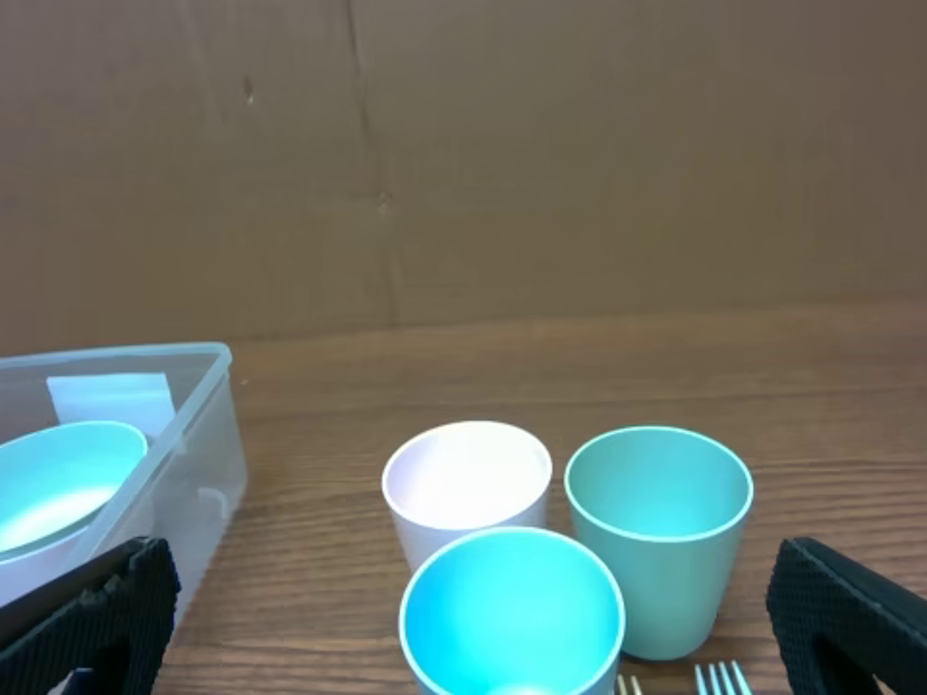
> Would choosing the green cup at pixel (655, 481) be an error if the request was for whichever of the green cup at pixel (655, 481) and the blue cup at pixel (514, 601) is further left in the image? Format: JSON
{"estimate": "yes"}
> Splitting the picture with one vertical line so the green cup at pixel (655, 481) and the blue cup at pixel (514, 601) land on different sides, which side gets the blue cup at pixel (514, 601): left or right? Format: JSON
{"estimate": "left"}
